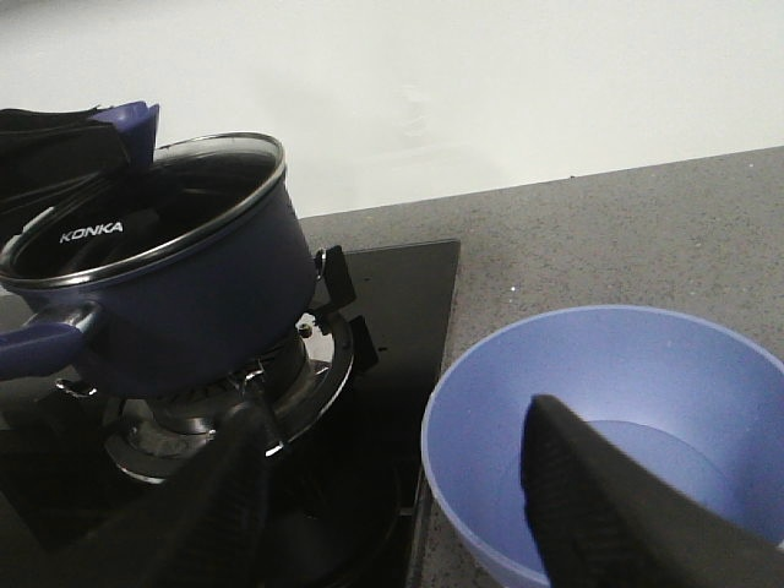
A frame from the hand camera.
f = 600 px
The pot near (159, 278) sideways from the fingers: how far?
11.6 cm to the left.
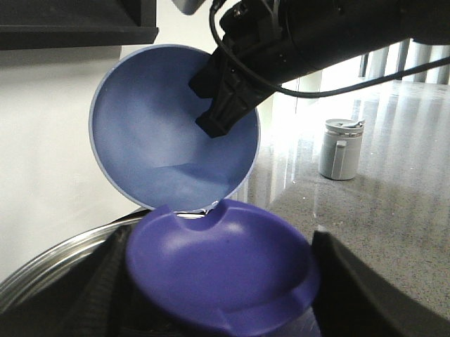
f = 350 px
The lid near (153, 154) sideways from the fingers: how far?
6.4 cm to the left.
